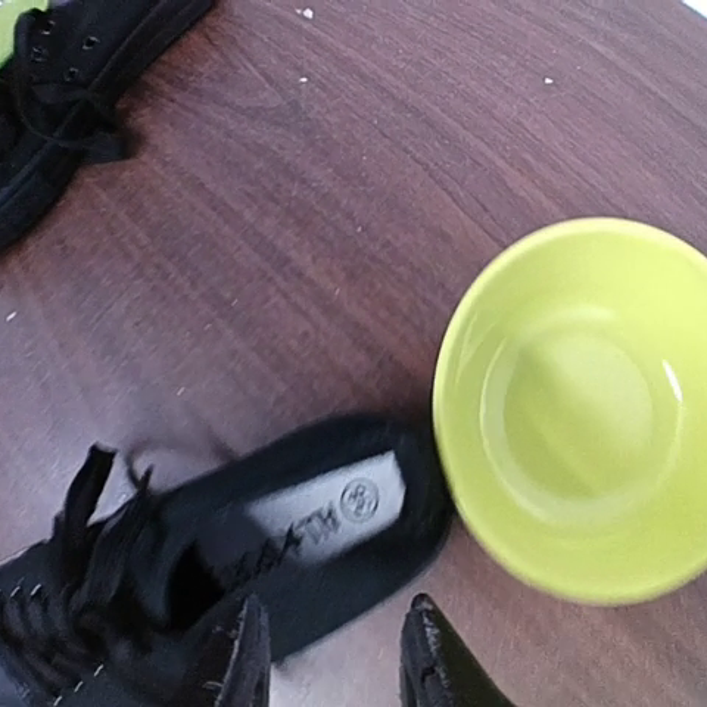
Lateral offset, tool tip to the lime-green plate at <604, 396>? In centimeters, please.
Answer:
right: 9.8cm
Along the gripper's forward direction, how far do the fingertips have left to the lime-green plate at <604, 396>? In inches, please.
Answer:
3.0in
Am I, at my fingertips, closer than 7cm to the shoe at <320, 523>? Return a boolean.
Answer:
true
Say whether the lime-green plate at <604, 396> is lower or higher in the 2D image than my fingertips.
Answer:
higher
